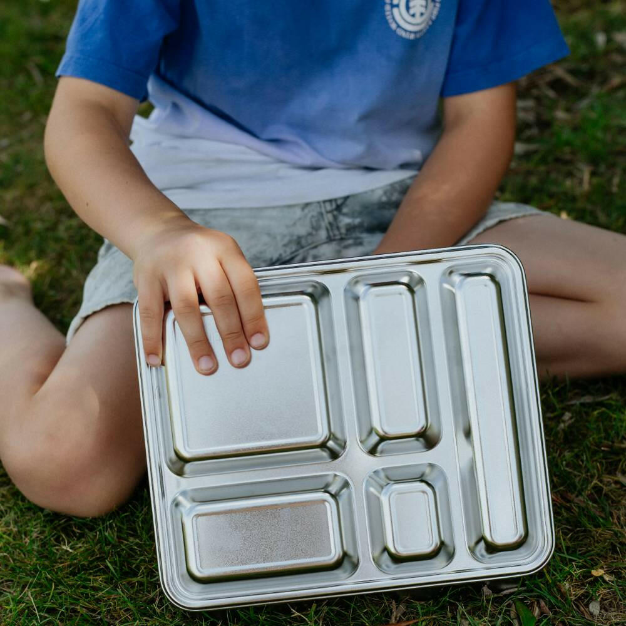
is the narrow rectangular compartment seen at 486,412 closer than 1.1 m to the camera
True or false?

True

Is the large square compartment seen at 265,379 farther from the camera than the spot at 226,15? True or false?

False

Find the distance between the grey denim shorts seen at 283,238 and the camera. [m]

The grey denim shorts seen at 283,238 lies at roughly 0.795 m from the camera.

